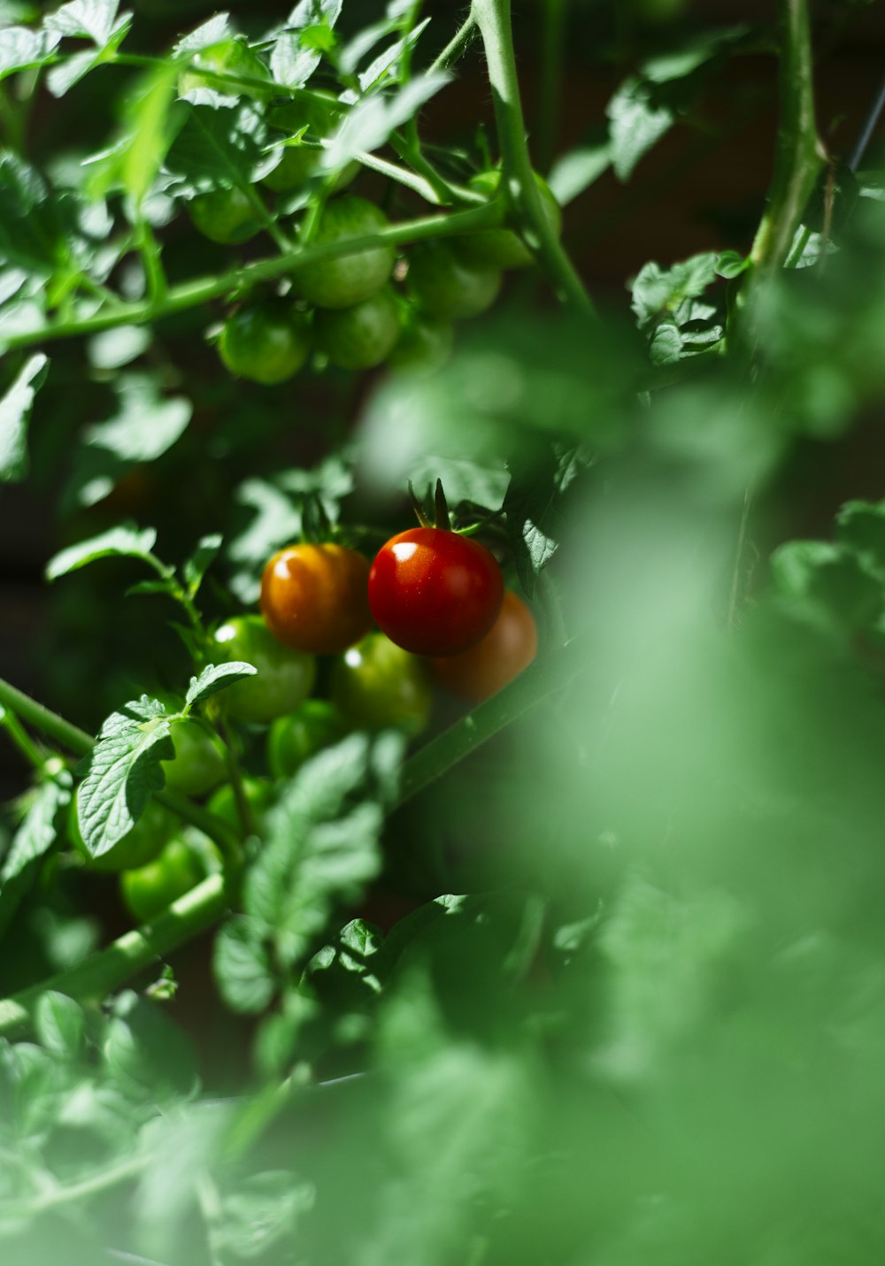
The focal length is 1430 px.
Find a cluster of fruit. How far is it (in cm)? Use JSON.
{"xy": [366, 683], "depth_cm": 38.5}
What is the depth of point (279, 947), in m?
0.321
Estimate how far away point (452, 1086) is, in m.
0.202
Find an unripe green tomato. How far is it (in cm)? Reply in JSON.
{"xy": [346, 267], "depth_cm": 32.6}
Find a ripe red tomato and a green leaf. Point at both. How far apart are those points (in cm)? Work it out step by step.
Ripe red tomato: pixel (434, 590), depth ≈ 31.9 cm
Green leaf: pixel (123, 772), depth ≈ 30.8 cm
Offset across the image ≈ 7.8 cm
Depth offset = 31.9 - 30.8 = 1.1 cm
Total distance = sqrt(offset across the image^2 + depth offset^2) = sqrt(7.8^2 + 1.1^2) = 7.9 cm
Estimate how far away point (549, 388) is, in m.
0.189
